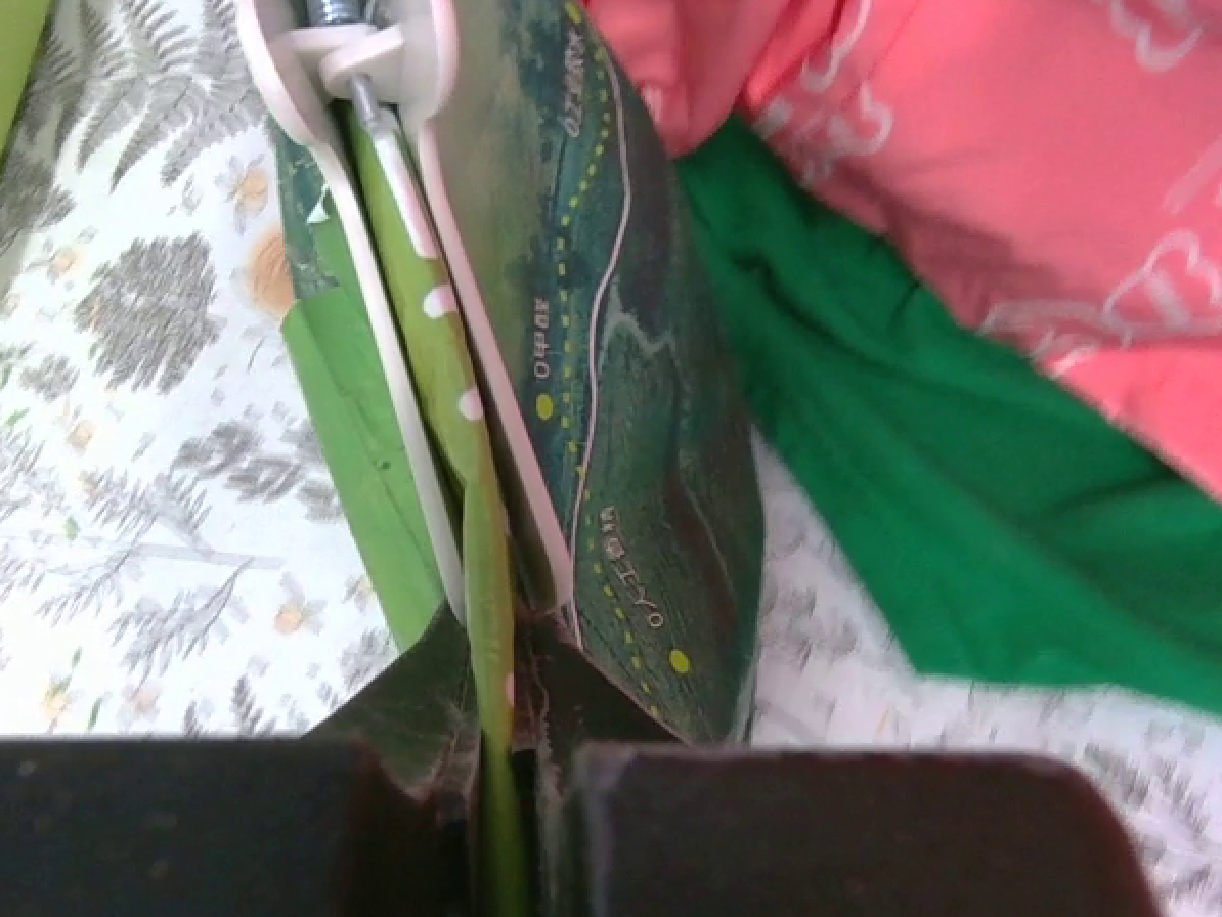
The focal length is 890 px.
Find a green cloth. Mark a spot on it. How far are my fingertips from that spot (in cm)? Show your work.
Where the fingertips would meet: at (501, 592), depth ~ 14.9 cm
Green cloth: at (1055, 565), depth ~ 24.9 cm
Ahead = object depth - fingertip depth = 24.9 - 14.9 = 10.0 cm
Right of the fingertips ~ 15.6 cm
Down from the fingertips ~ 0.5 cm
Total distance = sqrt(ahead**2 + right**2 + down**2) = sqrt(10.0**2 + 15.6**2 + 0.5**2) = 18.5 cm
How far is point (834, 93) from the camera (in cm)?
21.8
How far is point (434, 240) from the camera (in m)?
0.110
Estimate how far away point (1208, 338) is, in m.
0.241
